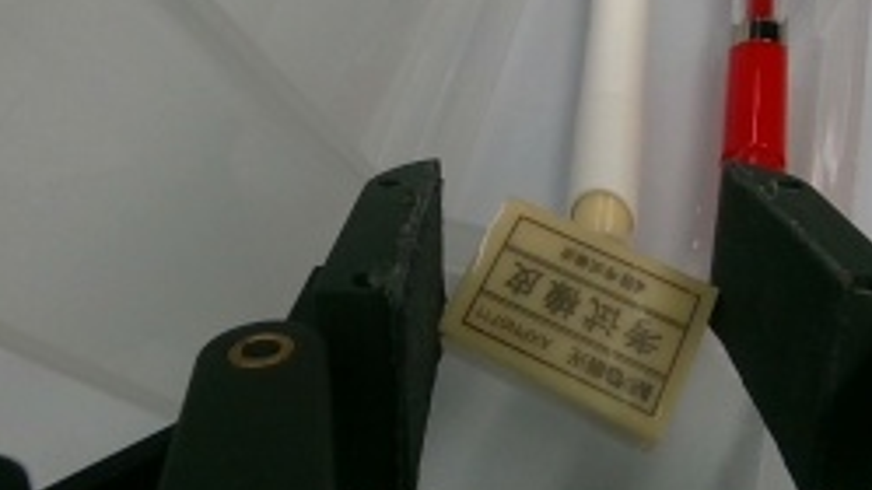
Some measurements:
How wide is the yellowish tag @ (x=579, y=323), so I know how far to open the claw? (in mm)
21 mm
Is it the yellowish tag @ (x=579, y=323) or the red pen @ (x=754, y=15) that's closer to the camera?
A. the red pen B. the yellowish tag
B
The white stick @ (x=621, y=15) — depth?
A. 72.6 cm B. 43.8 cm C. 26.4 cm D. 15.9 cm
D
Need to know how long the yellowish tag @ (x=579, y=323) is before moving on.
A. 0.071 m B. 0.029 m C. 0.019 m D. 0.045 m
B
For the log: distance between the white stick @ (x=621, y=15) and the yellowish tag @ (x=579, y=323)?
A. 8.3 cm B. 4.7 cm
A
